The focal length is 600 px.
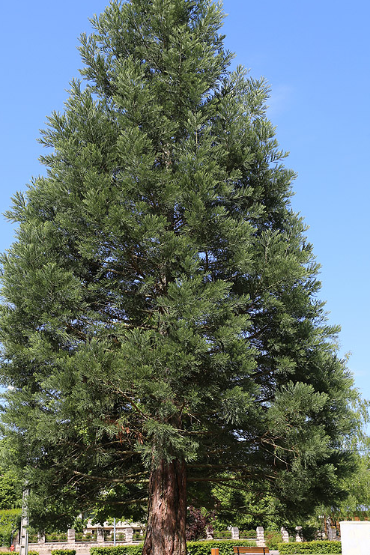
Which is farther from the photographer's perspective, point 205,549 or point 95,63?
point 205,549

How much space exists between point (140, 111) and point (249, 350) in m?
5.38

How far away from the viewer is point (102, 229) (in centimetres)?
1163

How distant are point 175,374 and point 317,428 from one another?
2.96m

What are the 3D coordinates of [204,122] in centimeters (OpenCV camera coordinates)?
(43, -337, 1313)

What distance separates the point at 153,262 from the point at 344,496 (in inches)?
251

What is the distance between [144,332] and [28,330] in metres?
2.54

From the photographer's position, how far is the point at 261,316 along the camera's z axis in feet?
40.2

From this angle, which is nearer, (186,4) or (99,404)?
(99,404)

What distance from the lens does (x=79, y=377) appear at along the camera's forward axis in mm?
10578

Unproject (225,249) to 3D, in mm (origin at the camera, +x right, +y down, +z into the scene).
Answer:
(799, -555, 12112)

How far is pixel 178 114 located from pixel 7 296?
17.5 feet

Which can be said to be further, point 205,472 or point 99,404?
point 205,472

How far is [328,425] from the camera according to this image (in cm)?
1230

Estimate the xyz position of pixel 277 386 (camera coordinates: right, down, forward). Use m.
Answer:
(1.88, 2.22, 12.38)

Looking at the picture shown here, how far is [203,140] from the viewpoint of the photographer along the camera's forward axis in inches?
488

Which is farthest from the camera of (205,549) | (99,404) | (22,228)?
(205,549)

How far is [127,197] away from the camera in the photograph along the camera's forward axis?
11.9 meters

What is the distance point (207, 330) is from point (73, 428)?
3042mm

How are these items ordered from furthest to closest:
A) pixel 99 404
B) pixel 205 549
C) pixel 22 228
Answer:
pixel 205 549, pixel 22 228, pixel 99 404

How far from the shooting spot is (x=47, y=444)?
39.6 feet

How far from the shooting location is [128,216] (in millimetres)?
11303

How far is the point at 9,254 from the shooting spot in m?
12.6
